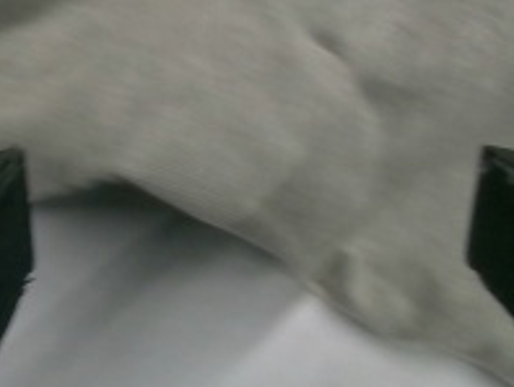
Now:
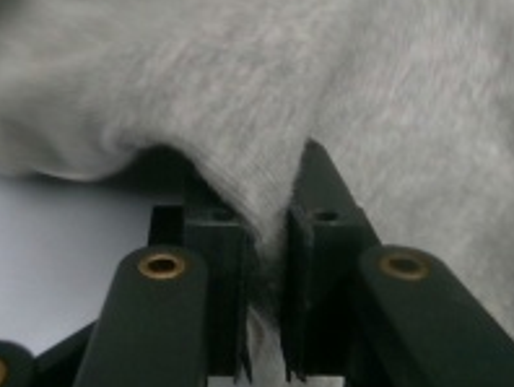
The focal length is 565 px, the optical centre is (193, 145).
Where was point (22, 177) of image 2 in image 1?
out of view
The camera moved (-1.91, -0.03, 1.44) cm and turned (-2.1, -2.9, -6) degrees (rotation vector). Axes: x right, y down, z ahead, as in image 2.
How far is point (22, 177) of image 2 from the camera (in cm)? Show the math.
Same point in image 1: out of view, so can't triangulate
Depth: about 14.3 cm
